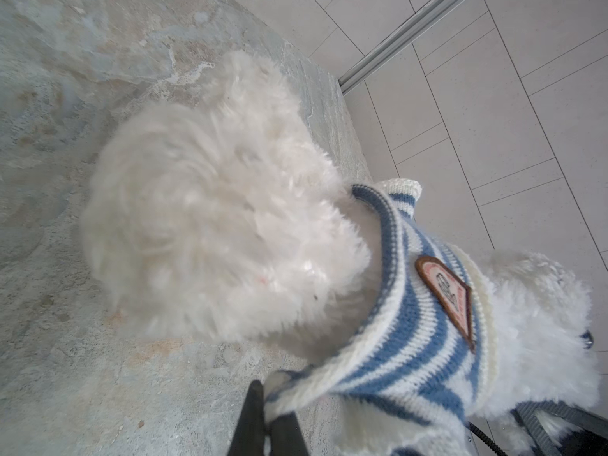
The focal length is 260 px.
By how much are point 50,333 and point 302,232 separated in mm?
168

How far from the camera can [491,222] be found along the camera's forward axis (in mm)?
625

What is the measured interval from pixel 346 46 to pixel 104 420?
2.532 ft

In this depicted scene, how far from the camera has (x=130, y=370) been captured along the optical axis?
15.7 cm

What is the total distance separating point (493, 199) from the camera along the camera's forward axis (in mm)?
623

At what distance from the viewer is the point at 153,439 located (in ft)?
0.507

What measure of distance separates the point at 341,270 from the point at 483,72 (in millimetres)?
719

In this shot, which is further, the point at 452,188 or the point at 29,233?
the point at 452,188

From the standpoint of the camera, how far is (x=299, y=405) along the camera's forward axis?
71 mm

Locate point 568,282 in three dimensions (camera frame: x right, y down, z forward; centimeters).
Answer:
(14.2, 2.9, 16.4)

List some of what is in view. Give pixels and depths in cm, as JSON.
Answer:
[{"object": "badge", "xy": [446, 296], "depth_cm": 10.5}]

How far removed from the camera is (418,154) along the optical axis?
69.6 centimetres

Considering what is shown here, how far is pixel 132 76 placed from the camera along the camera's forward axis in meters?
0.234

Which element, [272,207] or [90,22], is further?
[90,22]

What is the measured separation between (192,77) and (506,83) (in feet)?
2.049

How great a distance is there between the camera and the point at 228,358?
21.7cm

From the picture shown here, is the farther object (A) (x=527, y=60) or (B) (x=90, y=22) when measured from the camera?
(A) (x=527, y=60)

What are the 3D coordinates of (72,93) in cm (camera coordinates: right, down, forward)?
(-18.1, -9.9, 18.6)
